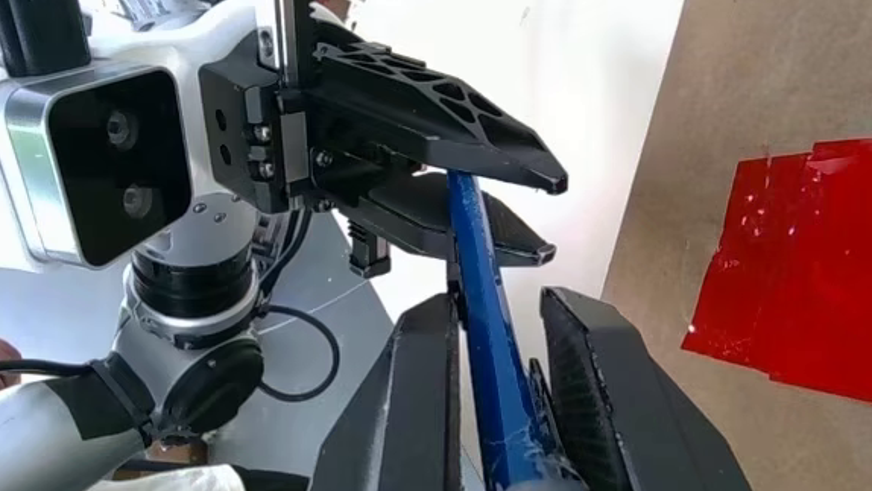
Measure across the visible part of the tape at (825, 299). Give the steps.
True size ≈ 5.1 cm
Endpoints: (825, 142), (825, 392)
Apparent size = 392 − 142 = 250 px
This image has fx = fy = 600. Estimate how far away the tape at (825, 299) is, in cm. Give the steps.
Distance = focal length × true size / apparent size = 600 × 5.1 / 250 = 12.2 cm
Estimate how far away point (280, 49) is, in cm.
15.0
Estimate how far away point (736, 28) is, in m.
0.154
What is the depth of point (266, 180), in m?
0.162
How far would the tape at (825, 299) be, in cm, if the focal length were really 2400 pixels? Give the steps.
Distance = focal length × true size / apparent size = 2400 × 5.1 / 250 = 49.0 cm
